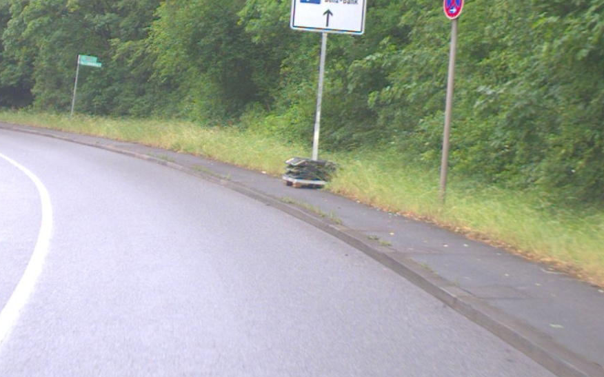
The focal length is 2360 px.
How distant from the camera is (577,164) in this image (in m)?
31.1

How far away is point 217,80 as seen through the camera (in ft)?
243

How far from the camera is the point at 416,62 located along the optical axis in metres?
46.4

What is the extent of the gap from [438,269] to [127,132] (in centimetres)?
5724

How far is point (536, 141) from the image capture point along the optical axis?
35774 mm

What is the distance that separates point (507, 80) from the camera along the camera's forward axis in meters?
37.5

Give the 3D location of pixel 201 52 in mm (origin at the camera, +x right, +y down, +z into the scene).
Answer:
(-3135, -4237, 73660)

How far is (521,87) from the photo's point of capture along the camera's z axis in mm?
35233

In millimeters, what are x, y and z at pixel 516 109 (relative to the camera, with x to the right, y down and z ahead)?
(2867, -1044, 31516)

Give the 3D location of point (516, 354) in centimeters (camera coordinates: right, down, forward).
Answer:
(132, 102, 1458)

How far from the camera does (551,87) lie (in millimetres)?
33947

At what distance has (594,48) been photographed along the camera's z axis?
30.7 meters

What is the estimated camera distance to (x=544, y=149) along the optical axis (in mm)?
34714
